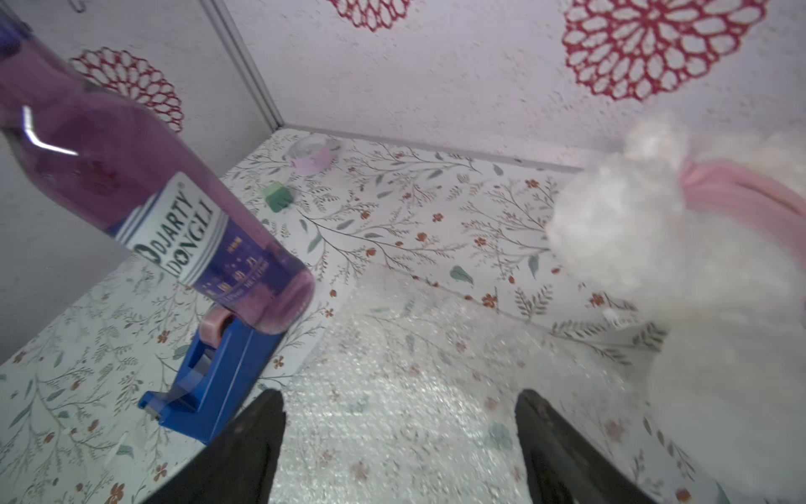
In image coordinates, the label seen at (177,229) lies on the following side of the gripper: left.
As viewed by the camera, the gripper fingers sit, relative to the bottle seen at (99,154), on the right.
